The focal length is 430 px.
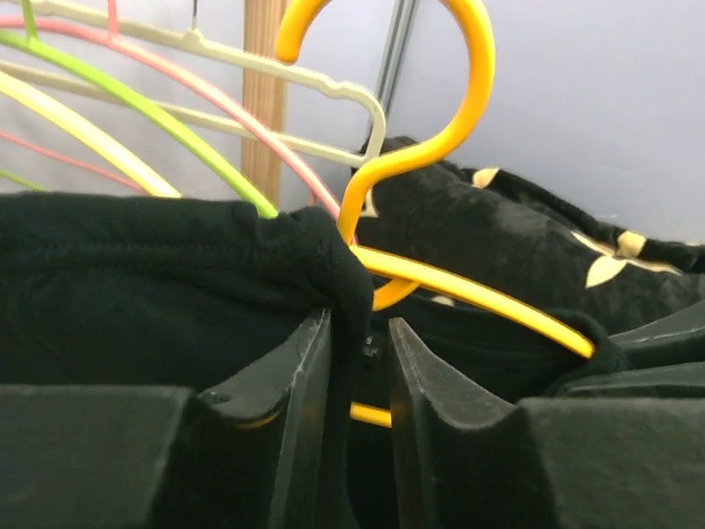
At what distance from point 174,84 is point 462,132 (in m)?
0.530

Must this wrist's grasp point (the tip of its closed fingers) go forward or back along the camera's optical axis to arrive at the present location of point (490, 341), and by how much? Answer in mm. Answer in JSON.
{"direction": "forward", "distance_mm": 33}

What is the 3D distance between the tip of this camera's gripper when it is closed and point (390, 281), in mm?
20

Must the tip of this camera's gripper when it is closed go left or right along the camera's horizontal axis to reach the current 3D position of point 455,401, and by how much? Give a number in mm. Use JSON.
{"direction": "right", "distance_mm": 18}

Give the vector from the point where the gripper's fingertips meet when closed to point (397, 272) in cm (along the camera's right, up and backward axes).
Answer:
(1.4, 1.7, -0.3)

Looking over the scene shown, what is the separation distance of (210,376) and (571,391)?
0.462 ft

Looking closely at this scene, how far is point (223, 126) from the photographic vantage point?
0.383 meters

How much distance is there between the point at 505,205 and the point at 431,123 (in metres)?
0.266

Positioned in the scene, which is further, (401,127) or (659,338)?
(401,127)

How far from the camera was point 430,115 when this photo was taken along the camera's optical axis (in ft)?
2.658

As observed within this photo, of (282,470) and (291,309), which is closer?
(282,470)

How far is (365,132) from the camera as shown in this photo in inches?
34.51

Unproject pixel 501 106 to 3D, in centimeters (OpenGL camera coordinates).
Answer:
(24.1, 27.4, -72.2)

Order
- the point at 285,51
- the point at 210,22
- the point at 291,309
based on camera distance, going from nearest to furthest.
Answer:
the point at 285,51
the point at 291,309
the point at 210,22

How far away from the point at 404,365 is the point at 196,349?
77 mm

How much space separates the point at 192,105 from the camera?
57.2 centimetres

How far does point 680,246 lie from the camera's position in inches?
21.60

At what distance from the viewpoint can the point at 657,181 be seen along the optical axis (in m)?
0.620

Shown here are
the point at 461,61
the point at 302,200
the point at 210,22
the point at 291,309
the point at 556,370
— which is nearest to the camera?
the point at 291,309

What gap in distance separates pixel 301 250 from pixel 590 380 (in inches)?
5.26

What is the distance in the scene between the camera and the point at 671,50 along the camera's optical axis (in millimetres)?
563

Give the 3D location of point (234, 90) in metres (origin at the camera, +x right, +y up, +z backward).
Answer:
(-0.177, 0.251, -0.606)

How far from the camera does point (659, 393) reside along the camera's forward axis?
16.5 cm

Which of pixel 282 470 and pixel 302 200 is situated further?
pixel 302 200

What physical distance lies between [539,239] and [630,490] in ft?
1.985

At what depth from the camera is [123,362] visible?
0.455 ft

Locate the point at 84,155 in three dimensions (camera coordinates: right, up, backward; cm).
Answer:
(-32.3, 13.2, -50.0)
